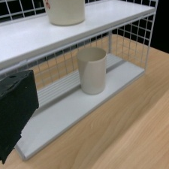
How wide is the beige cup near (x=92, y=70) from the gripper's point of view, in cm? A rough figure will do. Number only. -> 6
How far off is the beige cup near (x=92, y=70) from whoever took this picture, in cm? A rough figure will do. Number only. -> 37
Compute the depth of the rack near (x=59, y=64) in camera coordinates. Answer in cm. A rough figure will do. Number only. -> 56
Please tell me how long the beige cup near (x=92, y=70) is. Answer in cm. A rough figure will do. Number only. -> 12
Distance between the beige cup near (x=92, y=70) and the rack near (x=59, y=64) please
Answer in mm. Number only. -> 233
